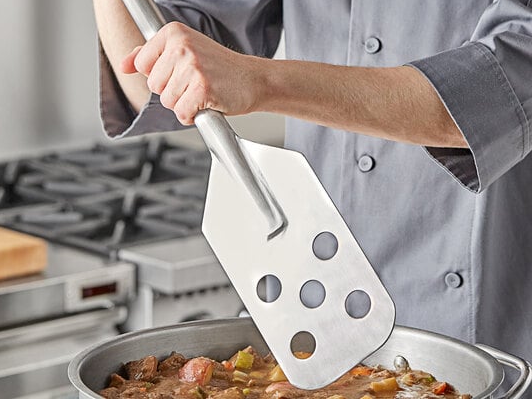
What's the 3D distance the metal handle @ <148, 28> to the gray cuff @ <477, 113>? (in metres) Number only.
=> 0.4
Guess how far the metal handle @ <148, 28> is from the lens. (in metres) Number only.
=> 2.3
